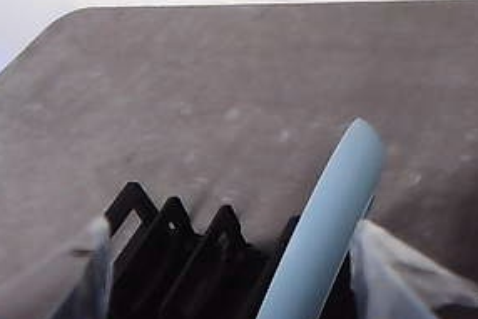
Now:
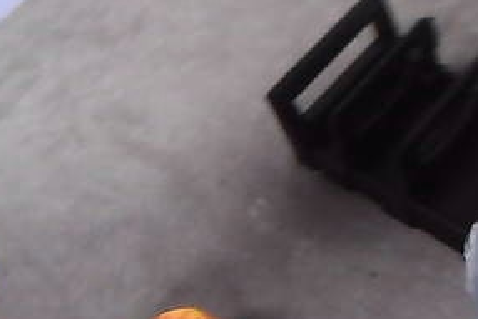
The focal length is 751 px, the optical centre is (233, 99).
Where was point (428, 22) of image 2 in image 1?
[179, 200]
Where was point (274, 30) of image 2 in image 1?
[61, 235]
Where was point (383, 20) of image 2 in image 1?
[143, 206]
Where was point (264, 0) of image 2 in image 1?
[50, 210]
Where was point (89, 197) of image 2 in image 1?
out of view
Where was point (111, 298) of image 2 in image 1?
out of view
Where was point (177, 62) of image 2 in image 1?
out of view
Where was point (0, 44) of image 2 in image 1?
out of view
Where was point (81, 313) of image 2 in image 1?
out of view
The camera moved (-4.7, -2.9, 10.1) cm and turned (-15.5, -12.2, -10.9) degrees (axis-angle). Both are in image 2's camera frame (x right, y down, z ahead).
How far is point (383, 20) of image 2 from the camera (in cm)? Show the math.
Match in image 1: (143, 206)
Lens distortion: small
Without the rotation = (143, 206) rotated by (15.5, 12.2, 10.9) degrees = (304, -2)
Disparity in x = 304 - 383 = -79 px
Pixels from centre = 304 - 233 = 71 px
Depth = (focal length * move right - pixels from centre * move ahead) / disparity = (751 * (-4.7) - 71 * 10.1) / (-79) = (-3529.7 - 717.1) / (-79) = -4246.8 / (-79) = 53.8 cm
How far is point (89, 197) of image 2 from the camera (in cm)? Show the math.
Match in image 1: out of view, so can't triangulate
Depth by eye ≈ 62.0 cm
